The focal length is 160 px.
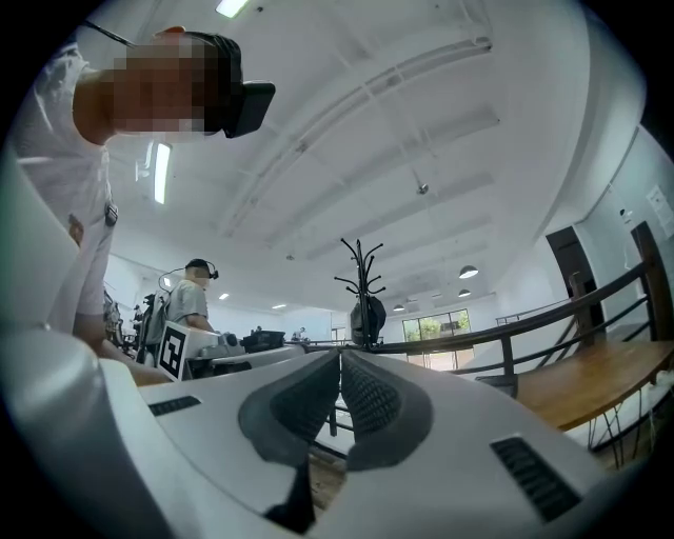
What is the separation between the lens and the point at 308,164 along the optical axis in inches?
105.90

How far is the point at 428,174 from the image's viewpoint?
9.297 ft

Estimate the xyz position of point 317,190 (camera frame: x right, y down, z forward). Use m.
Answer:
(-0.420, -1.812, 3.275)

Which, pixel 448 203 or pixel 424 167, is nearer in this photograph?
pixel 424 167

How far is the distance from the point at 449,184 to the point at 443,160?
2.411 feet

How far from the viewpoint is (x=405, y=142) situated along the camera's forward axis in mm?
2251

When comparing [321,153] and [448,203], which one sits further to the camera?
[448,203]

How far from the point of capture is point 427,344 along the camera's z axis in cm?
100.0

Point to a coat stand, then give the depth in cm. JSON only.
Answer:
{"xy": [362, 275], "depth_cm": 114.3}

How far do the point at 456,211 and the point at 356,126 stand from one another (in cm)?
350.5

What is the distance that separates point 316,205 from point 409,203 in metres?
2.33

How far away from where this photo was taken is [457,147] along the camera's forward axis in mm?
2148

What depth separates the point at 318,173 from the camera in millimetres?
2882

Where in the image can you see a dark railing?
(520, 326)

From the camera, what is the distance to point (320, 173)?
2.88m

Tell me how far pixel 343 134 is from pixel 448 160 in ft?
7.07

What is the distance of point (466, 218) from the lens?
386.2 cm

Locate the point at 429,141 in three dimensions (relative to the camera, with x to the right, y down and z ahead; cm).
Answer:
(163.2, -230.4, 210.8)
